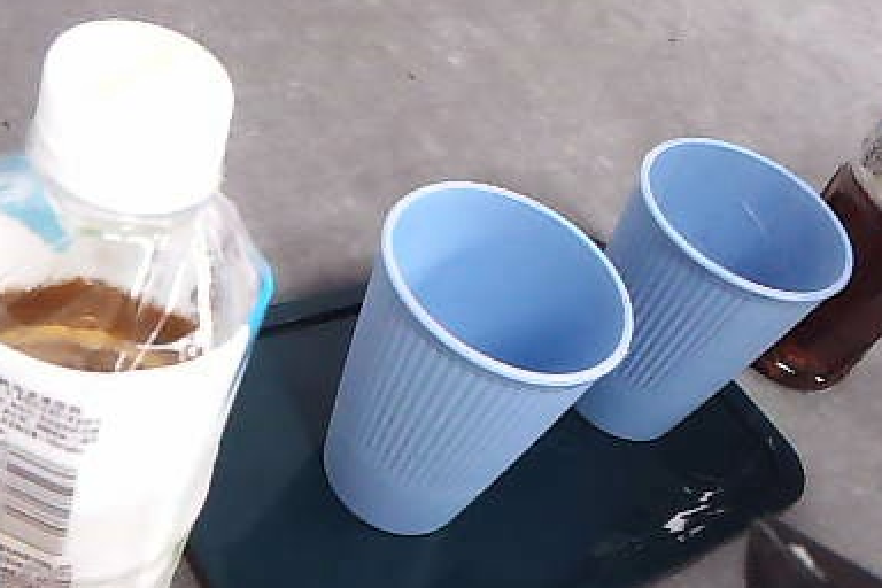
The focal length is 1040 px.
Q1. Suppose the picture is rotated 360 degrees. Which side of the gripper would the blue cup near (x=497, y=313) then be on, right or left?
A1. Right.

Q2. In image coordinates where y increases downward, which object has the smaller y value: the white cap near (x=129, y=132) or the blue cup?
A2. The white cap.

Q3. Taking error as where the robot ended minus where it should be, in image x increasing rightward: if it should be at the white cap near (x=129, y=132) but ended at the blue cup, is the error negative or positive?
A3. Positive.

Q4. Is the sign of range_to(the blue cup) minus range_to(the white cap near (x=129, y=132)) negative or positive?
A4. Positive.

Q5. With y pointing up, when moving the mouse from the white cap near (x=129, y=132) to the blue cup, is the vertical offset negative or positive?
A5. Negative.

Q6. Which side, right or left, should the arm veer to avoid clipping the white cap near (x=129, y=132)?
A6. Right.

